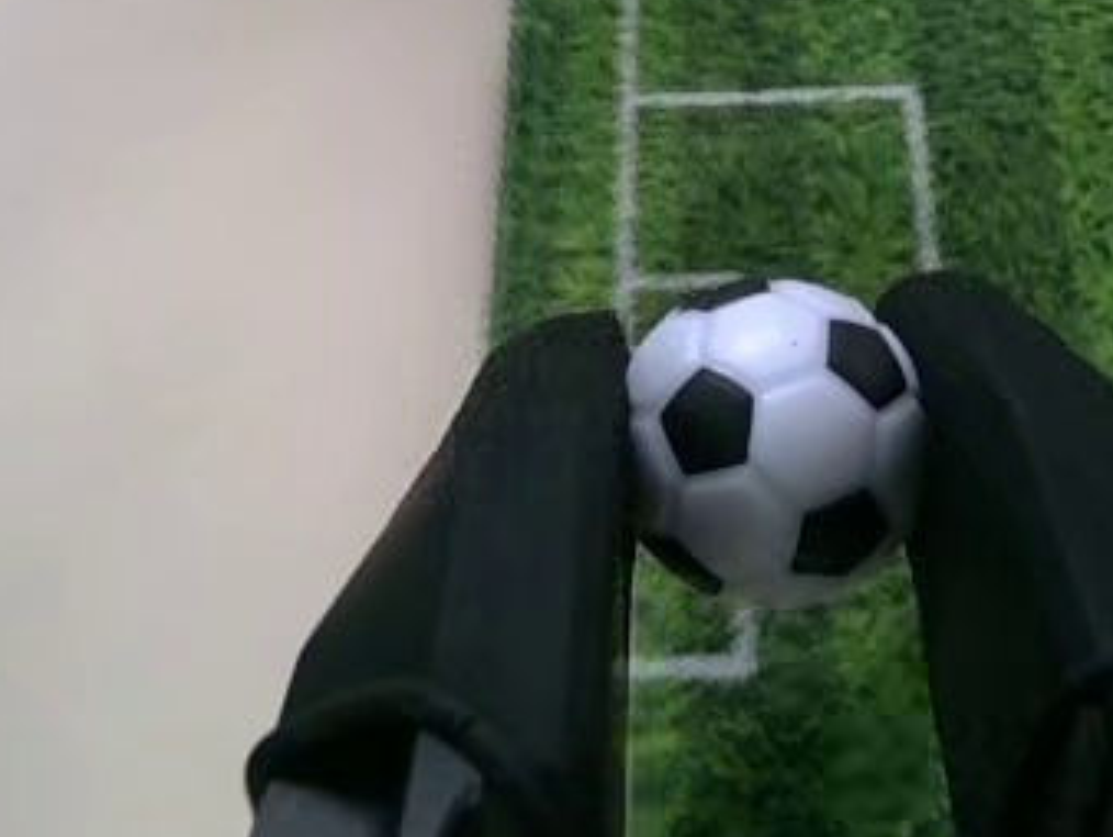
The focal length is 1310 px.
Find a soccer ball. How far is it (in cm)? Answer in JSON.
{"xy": [772, 439], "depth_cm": 8.2}
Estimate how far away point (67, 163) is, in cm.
13.9
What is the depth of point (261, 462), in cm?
12.7
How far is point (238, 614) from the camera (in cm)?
12.1
